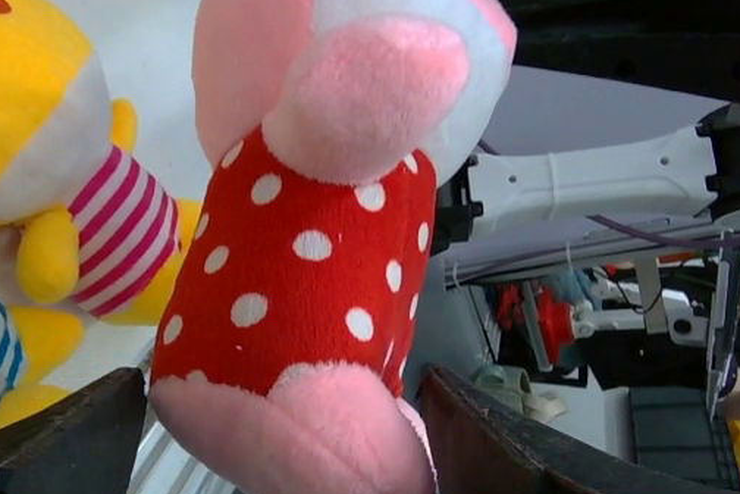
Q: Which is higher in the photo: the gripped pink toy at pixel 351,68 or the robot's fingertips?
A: The gripped pink toy at pixel 351,68
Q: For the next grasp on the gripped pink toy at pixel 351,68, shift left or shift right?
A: Right
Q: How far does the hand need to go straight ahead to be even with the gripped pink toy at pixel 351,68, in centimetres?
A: 2.4 centimetres
